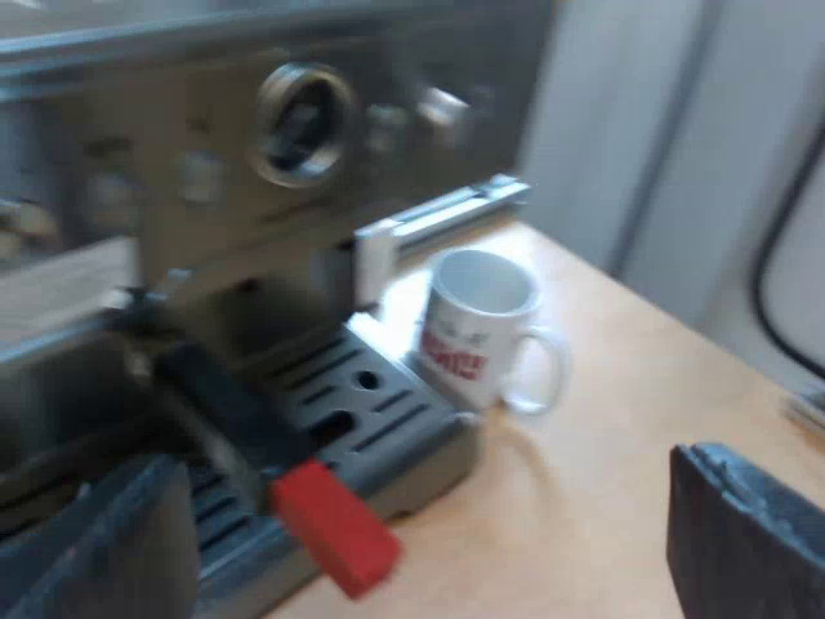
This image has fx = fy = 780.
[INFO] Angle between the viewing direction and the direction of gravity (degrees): 53 deg
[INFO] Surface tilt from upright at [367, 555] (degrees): 86 deg
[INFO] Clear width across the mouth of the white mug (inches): 3 in
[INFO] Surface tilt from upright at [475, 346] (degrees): 3 deg
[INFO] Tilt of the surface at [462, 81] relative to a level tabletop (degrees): 87 deg
